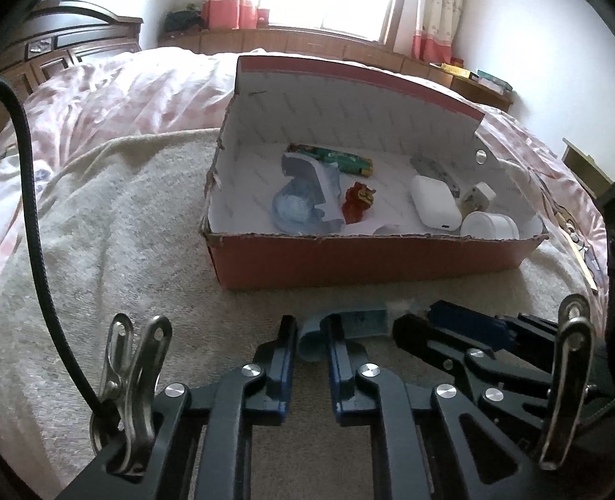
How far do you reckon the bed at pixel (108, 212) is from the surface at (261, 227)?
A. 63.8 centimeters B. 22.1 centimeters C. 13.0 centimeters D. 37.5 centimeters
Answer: C.
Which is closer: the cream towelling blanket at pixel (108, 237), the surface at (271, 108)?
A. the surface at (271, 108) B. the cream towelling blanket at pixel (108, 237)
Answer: B.
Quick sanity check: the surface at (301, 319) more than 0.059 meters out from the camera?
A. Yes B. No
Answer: A.
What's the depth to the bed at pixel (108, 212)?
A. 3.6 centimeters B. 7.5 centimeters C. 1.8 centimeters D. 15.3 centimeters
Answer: D.
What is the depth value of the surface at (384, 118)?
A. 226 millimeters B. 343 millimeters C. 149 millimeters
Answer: A.
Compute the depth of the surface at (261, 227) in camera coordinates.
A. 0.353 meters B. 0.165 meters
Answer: B.
